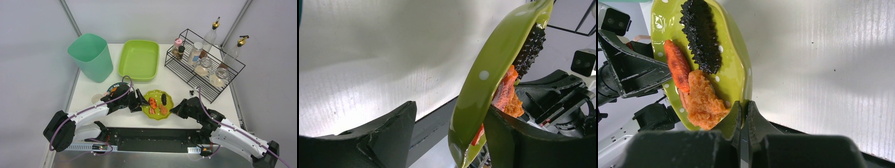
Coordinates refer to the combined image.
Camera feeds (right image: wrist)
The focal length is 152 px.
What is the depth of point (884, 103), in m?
0.142
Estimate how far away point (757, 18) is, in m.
0.217
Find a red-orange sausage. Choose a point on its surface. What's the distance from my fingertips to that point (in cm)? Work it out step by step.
Where the fingertips would meet: at (745, 103), depth ~ 14.9 cm
Red-orange sausage: at (677, 66), depth ~ 18.8 cm
Ahead = object depth - fingertip depth = 18.8 - 14.9 = 3.9 cm
Right of the fingertips ~ -8.5 cm
Down from the fingertips ~ -4.1 cm
Distance = sqrt(ahead**2 + right**2 + down**2) = sqrt(3.9**2 + (-8.5)**2 + (-4.1)**2) = 10.2 cm
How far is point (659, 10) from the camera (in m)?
0.192
